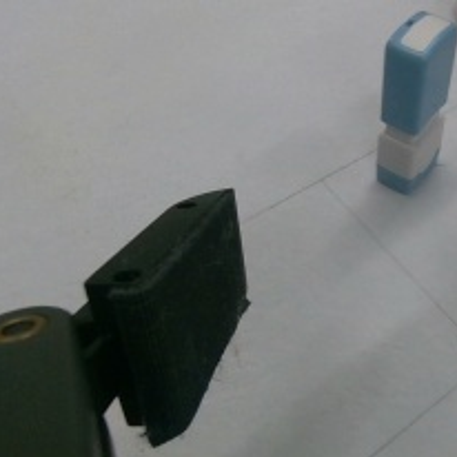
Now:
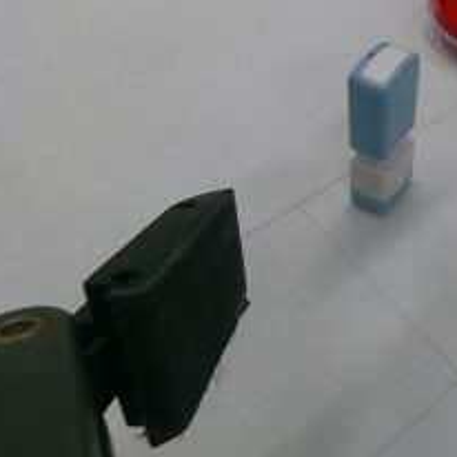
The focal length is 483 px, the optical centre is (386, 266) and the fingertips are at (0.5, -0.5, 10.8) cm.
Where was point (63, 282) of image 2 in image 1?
[80, 246]
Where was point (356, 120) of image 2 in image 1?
[389, 91]
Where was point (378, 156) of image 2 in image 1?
[409, 130]
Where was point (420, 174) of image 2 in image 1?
[447, 155]
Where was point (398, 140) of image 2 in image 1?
[430, 116]
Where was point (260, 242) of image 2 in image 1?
[282, 215]
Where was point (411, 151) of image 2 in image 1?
[440, 131]
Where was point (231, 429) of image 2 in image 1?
[249, 401]
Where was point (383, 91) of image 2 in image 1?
[421, 60]
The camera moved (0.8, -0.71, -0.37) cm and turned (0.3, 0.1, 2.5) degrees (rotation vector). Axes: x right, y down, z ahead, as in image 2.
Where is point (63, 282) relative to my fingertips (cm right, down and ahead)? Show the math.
Same point in image 1: (80, 246)
Lens distortion: small
Without the rotation = (80, 246) rotated by (-0.3, -0.1, -2.5) degrees = (78, 262)
Shift in y = 262 - 282 = -20 px
Pixels from centre = 262 - 266 = -4 px
Depth = (focal length * move down - pixels from centre * move ahead) / shift = (483 * (-0.71) - (-4) * (-0.37)) / (-20) = (-342.93 - 1.48) / (-20) = -344.41 / (-20) = 17.2 cm
Right of the camera = (x - centre x) * depth / focal length = (63 - 386) * 17.2 / 483 = -11.5 cm
Down from the camera = (y - centre y) * depth / focal length = (282 - 266) * 17.2 / 483 = 0.6 cm
From the fingertips = (right, down, depth) - fingertips = (-11.5, 0.6, 17.2) - (0.5, -0.5, 10.8) = (-12.0, 1.1, 6.4) cm
Between the fingers? no
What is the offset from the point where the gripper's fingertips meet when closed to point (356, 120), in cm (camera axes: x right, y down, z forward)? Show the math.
Same point in image 1: (389, 91)
Lens distortion: small
Without the rotation = (389, 91) rotated by (-0.3, -0.1, -2.5) degrees = (381, 94)
Shift in y = 94 - 120 = -26 px
Pixels from centre = 94 - 266 = -172 px
Depth = (focal length * move down - pixels from centre * move ahead) / shift = (483 * (-0.71) - (-172) * (-0.37)) / (-26) = (-342.93 - 63.64) / (-26) = -406.57 / (-26) = 15.6 cm
Right of the camera = (x - centre x) * depth / focal length = (356 - 386) * 15.6 / 483 = -1.0 cm
Down from the camera = (y - centre y) * depth / focal length = (120 - 266) * 15.6 / 483 = -4.7 cm
From the fingertips = (right, down, depth) - fingertips = (-1.0, -4.7, 15.6) - (0.5, -0.5, 10.8) = (-1.5, -4.2, 4.8) cm
Between the fingers? no
